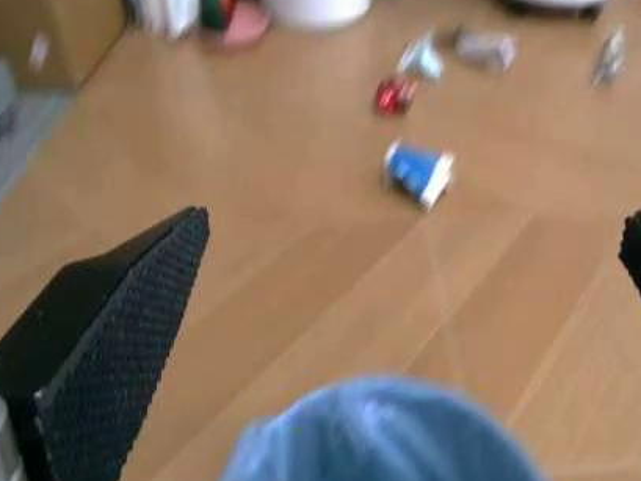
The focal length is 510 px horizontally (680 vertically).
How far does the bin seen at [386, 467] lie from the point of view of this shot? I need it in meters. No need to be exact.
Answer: roughly 0.39 m
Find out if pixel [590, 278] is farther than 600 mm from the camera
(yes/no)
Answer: yes
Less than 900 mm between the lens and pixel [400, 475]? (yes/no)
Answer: yes
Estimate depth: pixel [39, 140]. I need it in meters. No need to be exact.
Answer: roughly 1.08 m
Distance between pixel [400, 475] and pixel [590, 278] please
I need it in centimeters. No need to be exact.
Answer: roughly 52 cm
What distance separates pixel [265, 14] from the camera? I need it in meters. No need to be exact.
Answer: roughly 1.44 m
